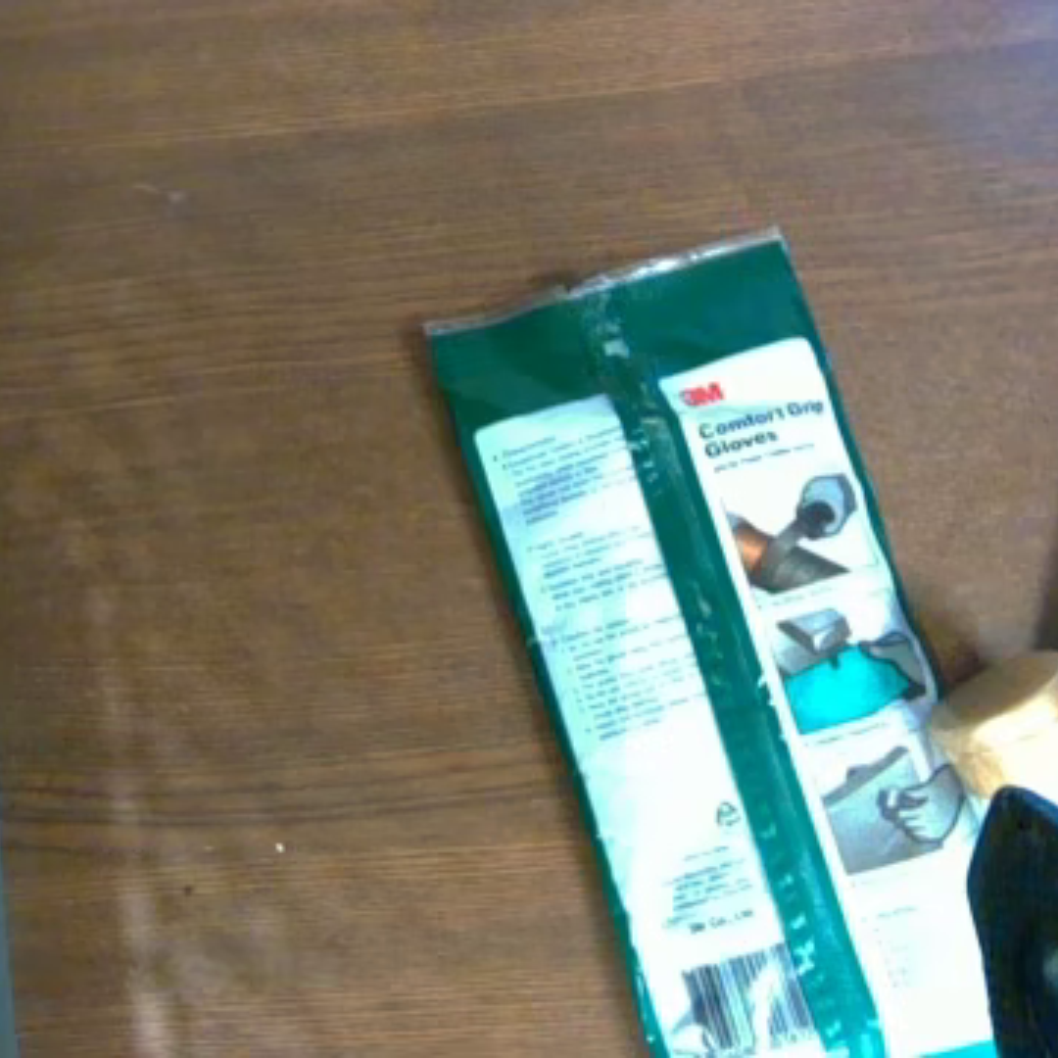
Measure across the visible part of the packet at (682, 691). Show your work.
Actual size ~ 12.7 cm
Edge pixels: (558, 731), (909, 620)
Size in pixels = sqrt((909 - 558)**2 + (731 - 620)**2) = 368 px
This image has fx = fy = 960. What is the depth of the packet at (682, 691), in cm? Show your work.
Depth = focal length * actual size / size in pixels = 960 * 12.7 / 368 = 33.1 cm
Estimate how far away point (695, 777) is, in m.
0.326
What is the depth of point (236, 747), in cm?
35.3
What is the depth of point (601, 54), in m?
0.382
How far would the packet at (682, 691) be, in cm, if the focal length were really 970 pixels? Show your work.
Depth = focal length * actual size / size in pixels = 970 * 12.7 / 368 = 33.5 cm
